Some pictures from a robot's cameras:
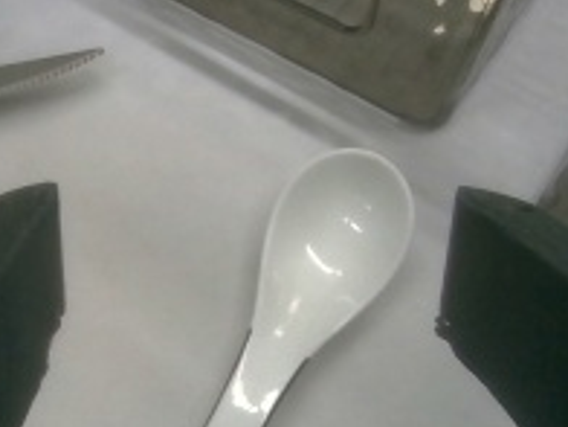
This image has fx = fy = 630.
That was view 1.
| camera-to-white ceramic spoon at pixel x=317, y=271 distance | 19.8 cm |
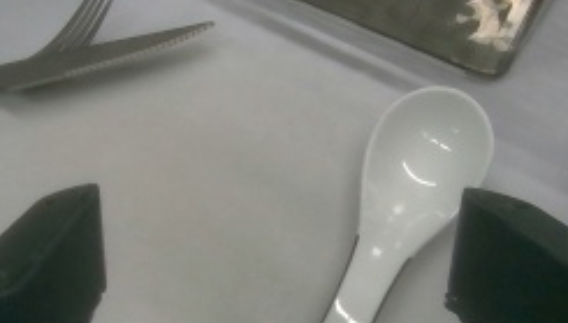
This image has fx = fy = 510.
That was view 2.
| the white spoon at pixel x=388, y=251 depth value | 17.1 cm |
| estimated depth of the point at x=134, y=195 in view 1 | 21.8 cm |
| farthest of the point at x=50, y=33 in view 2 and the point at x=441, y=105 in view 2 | The point at x=50, y=33 in view 2 |
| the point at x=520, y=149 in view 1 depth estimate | 23.8 cm |
